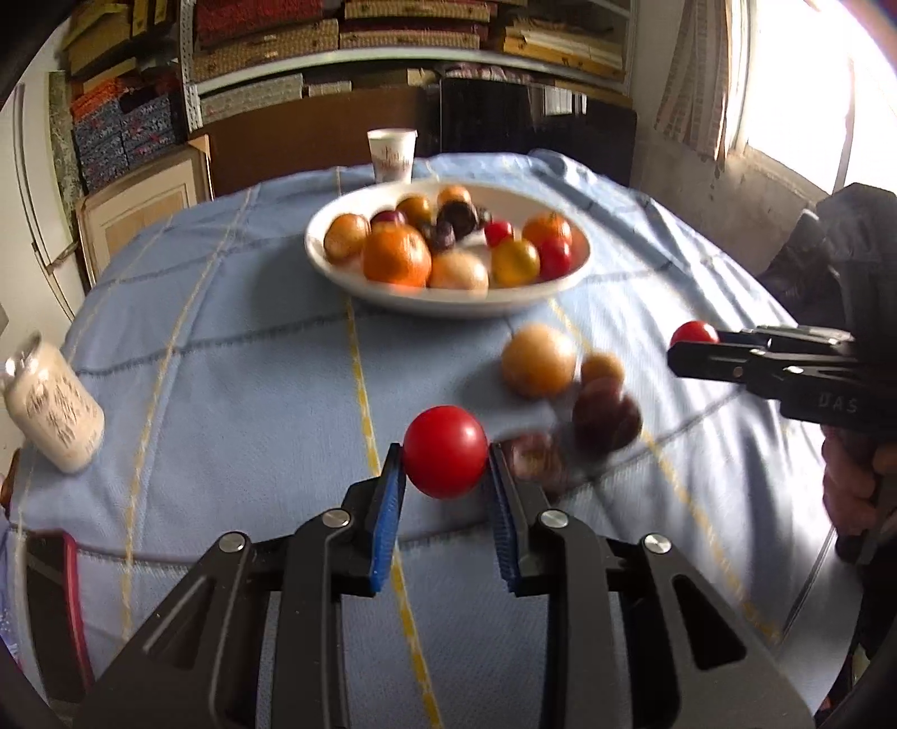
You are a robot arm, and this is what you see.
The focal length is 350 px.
**Based on real dimensions, which is larger, the tan round fruit located at (537,360) or the red tomato located at (445,451)? Format: JSON**
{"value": "tan round fruit"}

**Does moving the red tomato located at (445,451) to where the paper cup is mean moving it farther from the camera or closer to the camera? Format: JSON**
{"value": "farther"}

**Imagine the robot picked up the tan round fruit located at (537,360) and placed it at the paper cup. Would it have moved the object closer to the camera or farther from the camera? Format: JSON**
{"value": "farther"}

**Which way along the image's horizontal axis does the paper cup need to go to meet the tan round fruit located at (537,360)? Reply with left or right. Format: JSON**
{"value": "right"}

**From what you can see on screen, is the red tomato located at (445,451) up or down from the paper cup? Format: JSON**
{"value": "down"}

**With the paper cup as the fixed target, is the tan round fruit located at (537,360) moved down or up in the image? Format: JSON**
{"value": "up"}

